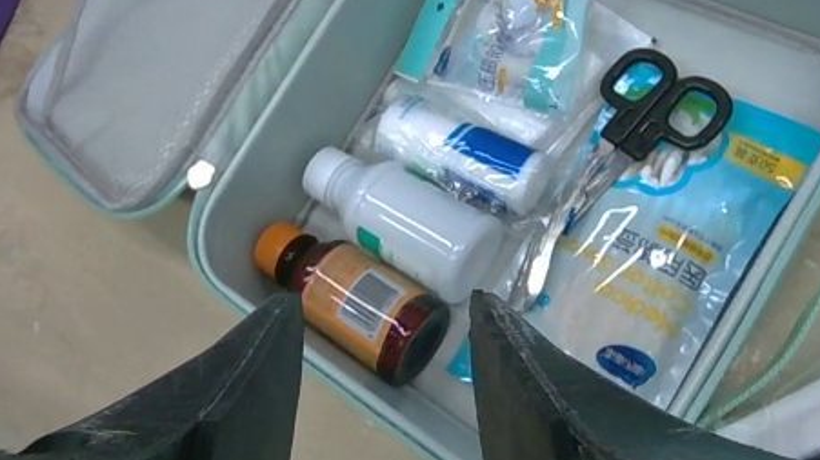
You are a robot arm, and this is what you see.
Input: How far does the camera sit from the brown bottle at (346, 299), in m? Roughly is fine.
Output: 0.33 meters, roughly.
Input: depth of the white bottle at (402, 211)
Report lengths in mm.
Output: 330 millimeters from the camera.
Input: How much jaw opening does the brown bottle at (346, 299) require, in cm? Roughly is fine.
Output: Maybe 4 centimeters.
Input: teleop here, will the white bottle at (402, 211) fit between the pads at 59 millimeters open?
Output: yes
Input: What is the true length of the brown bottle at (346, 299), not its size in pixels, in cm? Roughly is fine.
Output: About 10 centimeters.
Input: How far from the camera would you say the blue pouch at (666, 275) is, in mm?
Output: It's 306 millimeters away.
